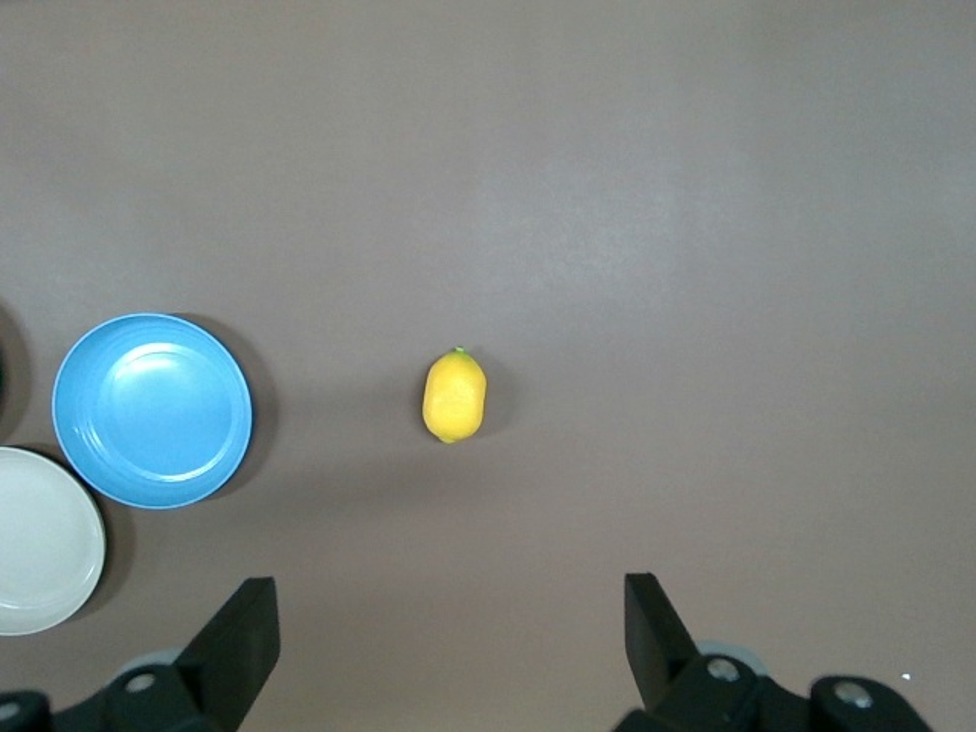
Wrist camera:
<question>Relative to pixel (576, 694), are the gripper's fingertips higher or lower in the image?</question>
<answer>higher</answer>
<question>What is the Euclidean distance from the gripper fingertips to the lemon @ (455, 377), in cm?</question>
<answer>approx 38.1 centimetres</answer>
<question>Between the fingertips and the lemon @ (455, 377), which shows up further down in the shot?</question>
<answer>the fingertips</answer>
